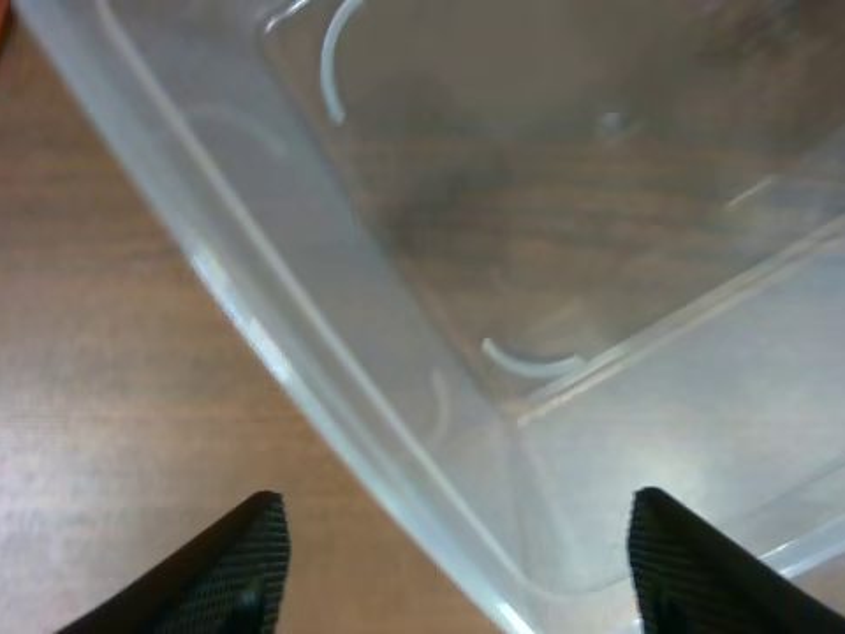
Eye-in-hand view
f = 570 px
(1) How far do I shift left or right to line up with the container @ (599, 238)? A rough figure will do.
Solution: 2 inches right.
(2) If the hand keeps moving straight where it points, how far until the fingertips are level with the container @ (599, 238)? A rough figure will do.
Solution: Approx. 5 inches.
